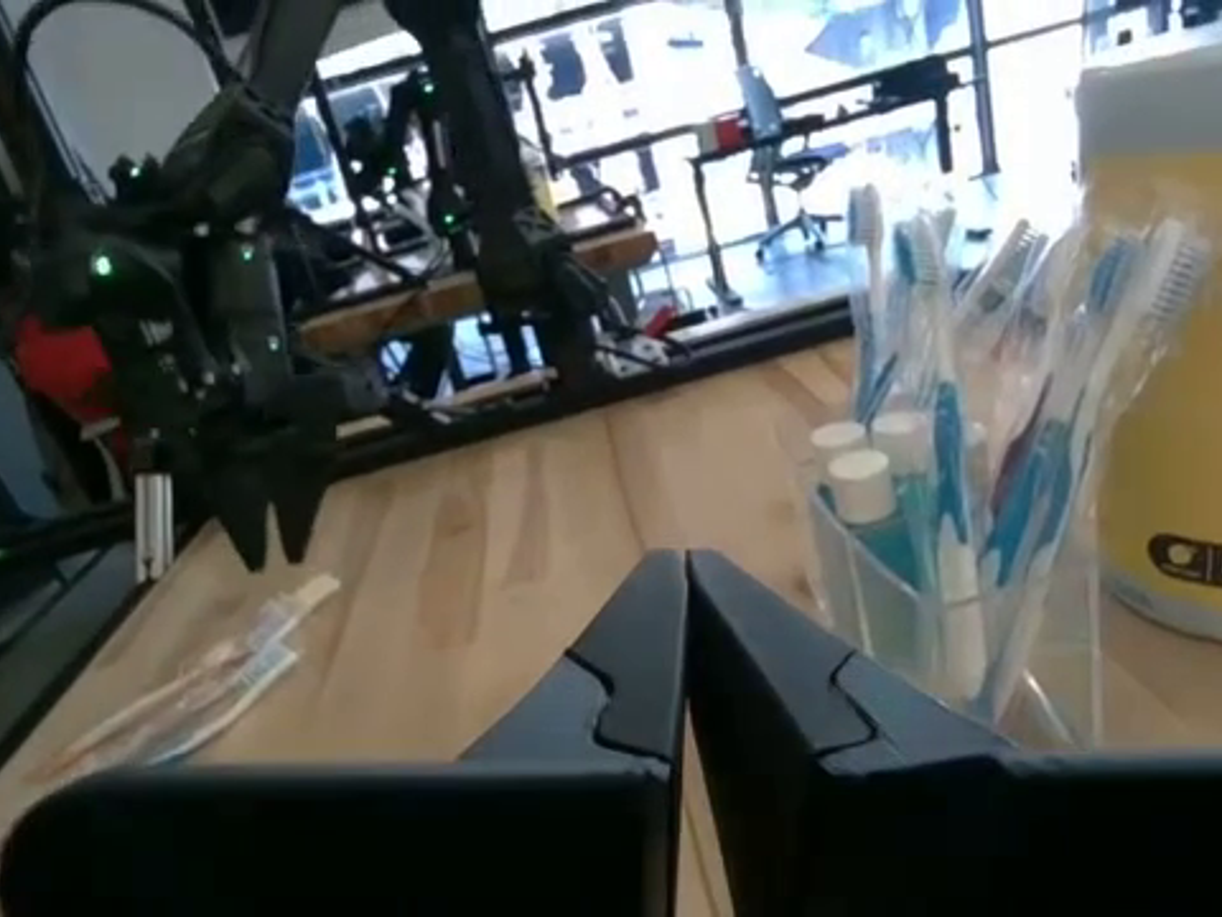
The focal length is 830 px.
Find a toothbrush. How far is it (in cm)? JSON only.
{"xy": [917, 250], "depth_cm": 31.9}
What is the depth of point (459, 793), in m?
0.034
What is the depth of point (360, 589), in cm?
53.8
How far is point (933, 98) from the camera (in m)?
4.243
